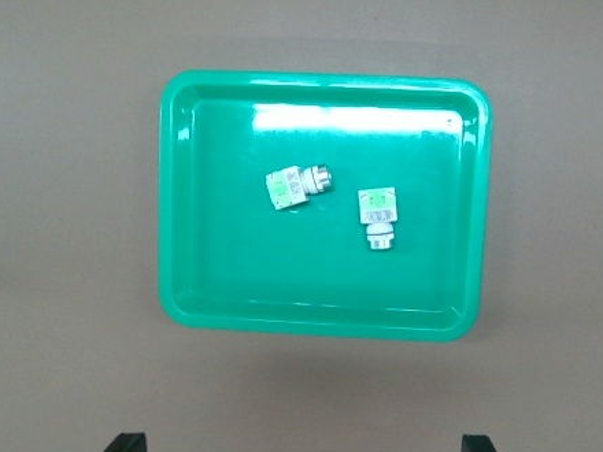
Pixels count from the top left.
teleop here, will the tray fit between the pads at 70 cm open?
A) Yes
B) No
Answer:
A
